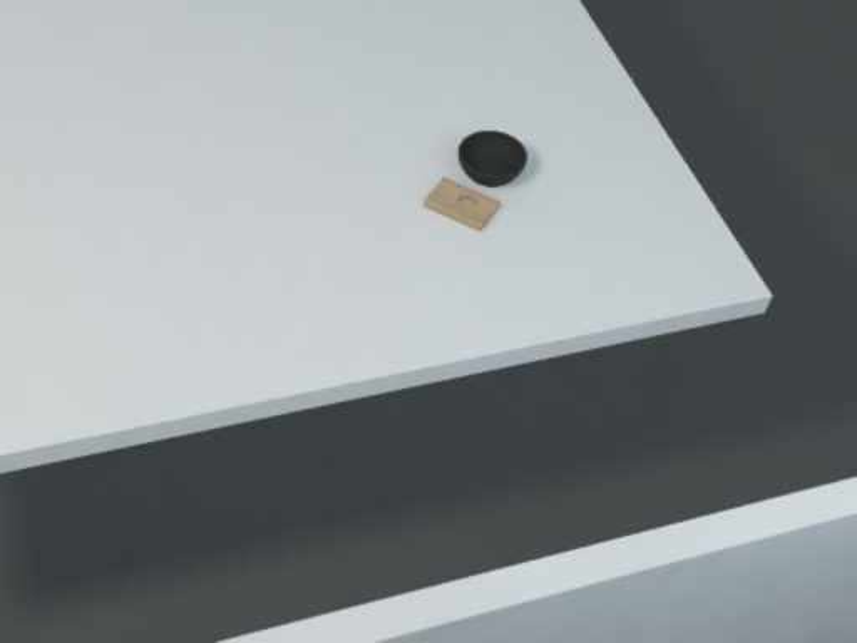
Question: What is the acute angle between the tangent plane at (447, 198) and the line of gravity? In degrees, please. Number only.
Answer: 89

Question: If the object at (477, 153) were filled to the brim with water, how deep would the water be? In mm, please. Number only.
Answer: 23

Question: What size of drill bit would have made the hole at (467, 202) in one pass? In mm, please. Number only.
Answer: 21

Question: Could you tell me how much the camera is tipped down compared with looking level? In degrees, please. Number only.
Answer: 51

